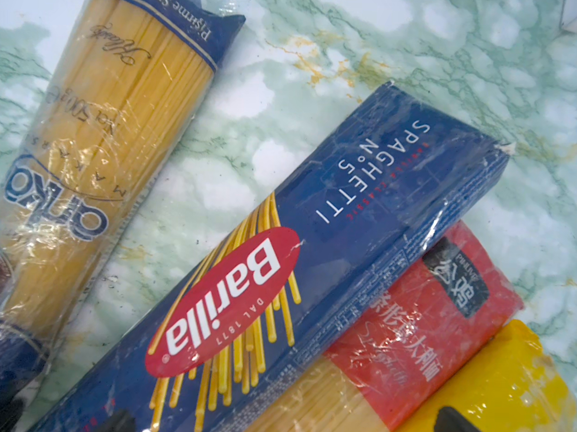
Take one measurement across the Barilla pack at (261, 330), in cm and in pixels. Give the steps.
Actual size: about 6.8 cm
Edges: (197, 265), (302, 372)
Size in pixels = sqrt((302 - 197)^2 + (372 - 265)^2) = 150 px
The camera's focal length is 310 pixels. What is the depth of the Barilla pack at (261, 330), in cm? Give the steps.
Depth = focal length * actual size / size in pixels = 310 * 6.8 / 150 = 14.1 cm
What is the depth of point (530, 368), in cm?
15.9
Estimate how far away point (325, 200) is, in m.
0.144
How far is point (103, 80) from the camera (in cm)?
15.4
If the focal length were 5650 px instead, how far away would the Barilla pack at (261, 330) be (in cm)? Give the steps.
Depth = focal length * actual size / size in pixels = 5650 * 6.8 / 150 = 256.1 cm
